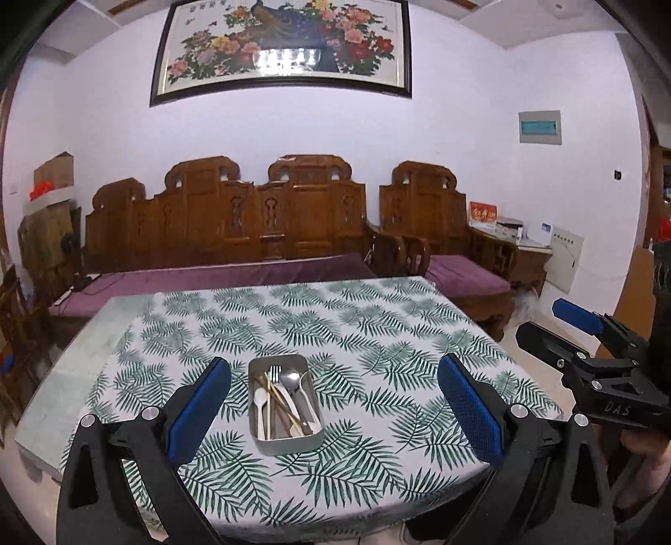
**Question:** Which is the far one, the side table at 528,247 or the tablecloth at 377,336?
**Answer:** the side table

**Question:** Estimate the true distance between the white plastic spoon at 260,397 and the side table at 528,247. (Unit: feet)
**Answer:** Roughly 5.9 ft.

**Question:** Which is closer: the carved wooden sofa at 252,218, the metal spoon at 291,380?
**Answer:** That would be the metal spoon.

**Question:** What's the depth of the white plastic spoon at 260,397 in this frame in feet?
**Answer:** Roughly 1.5 ft from the viewpoint.

